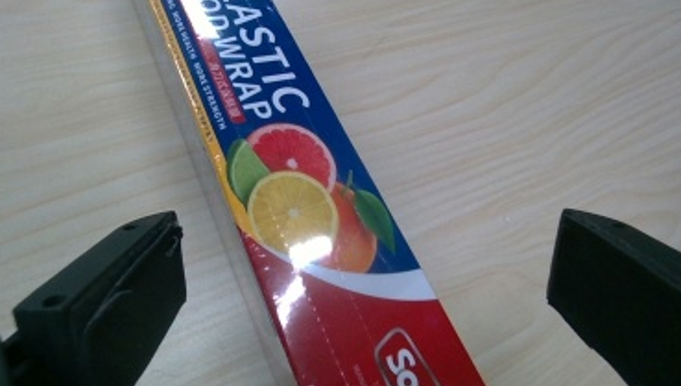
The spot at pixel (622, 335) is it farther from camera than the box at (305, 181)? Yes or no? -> No
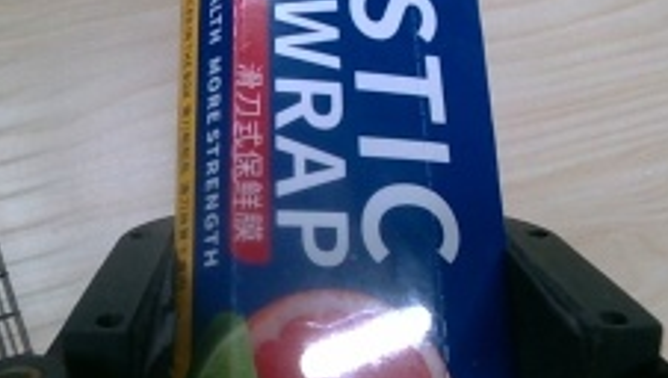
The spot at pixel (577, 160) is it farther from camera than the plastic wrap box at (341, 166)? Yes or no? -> Yes
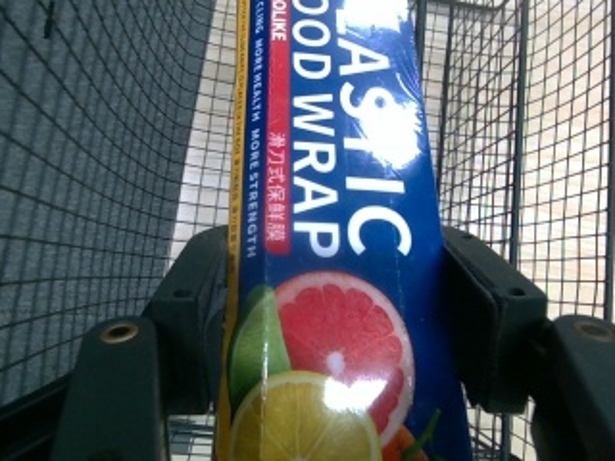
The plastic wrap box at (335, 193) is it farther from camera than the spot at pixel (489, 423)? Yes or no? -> No
